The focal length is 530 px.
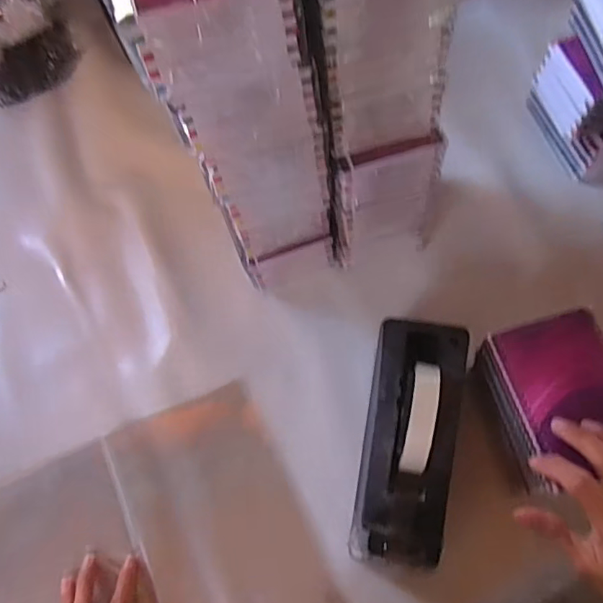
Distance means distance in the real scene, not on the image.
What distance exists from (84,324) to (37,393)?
0.085 metres

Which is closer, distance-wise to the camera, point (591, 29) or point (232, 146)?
point (232, 146)

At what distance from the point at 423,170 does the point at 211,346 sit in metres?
0.274

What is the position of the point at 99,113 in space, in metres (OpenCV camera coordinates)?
(-0.249, -0.227, 0.671)

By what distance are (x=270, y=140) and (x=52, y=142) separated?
1.355 ft

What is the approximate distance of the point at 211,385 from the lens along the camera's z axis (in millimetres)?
541

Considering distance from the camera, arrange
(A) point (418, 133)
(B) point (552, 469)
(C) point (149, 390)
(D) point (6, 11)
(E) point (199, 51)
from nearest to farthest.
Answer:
1. (E) point (199, 51)
2. (B) point (552, 469)
3. (A) point (418, 133)
4. (C) point (149, 390)
5. (D) point (6, 11)

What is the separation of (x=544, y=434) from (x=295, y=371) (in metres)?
0.245

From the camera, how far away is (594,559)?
0.348m

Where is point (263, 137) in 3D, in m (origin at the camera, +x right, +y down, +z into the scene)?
(-0.027, -0.112, 0.378)

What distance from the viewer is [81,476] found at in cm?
50.3

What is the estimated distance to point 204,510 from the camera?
0.490 m

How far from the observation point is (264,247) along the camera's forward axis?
0.518 m

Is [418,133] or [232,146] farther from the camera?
[418,133]

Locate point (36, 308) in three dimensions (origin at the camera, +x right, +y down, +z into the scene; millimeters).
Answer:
(-292, 10, 583)

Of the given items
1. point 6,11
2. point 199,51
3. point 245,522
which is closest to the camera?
point 199,51

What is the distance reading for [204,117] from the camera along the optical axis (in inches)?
13.73

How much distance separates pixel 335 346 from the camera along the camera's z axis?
0.544 meters

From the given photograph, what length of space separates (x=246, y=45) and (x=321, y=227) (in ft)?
0.780

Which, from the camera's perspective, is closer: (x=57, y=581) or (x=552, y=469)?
(x=552, y=469)

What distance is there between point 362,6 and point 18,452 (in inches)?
19.23

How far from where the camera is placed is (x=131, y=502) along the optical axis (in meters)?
0.493

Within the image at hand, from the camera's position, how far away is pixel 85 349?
557mm
